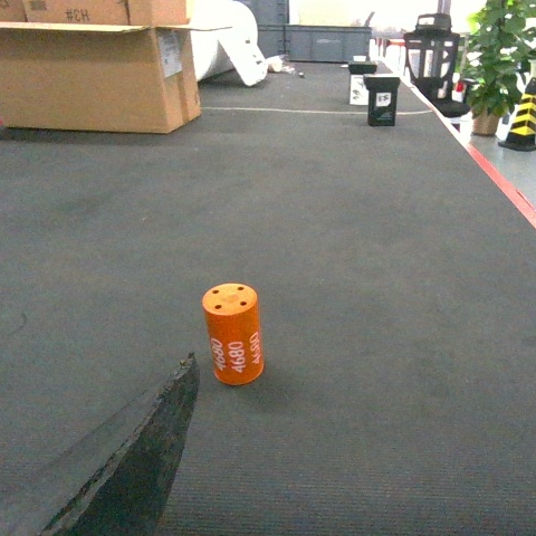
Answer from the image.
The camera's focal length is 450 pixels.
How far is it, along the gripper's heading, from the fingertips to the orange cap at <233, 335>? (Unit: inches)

about 8.5 in

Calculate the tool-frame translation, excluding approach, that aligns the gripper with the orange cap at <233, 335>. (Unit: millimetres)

left 87 mm, then down 155 mm

